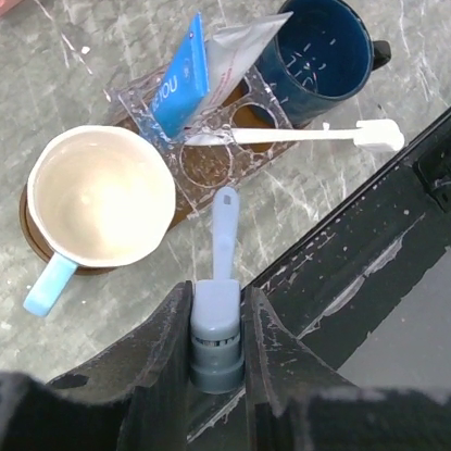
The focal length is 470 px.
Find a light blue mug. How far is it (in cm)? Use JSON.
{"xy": [100, 187], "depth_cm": 30.1}
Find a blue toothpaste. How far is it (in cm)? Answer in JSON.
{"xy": [184, 85], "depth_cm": 27.7}
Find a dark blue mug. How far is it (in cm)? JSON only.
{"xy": [322, 57], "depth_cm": 42.3}
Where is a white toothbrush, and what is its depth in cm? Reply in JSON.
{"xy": [376, 134], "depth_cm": 29.9}
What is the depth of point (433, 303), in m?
0.521
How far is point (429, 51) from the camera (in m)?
0.556
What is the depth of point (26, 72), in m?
0.389
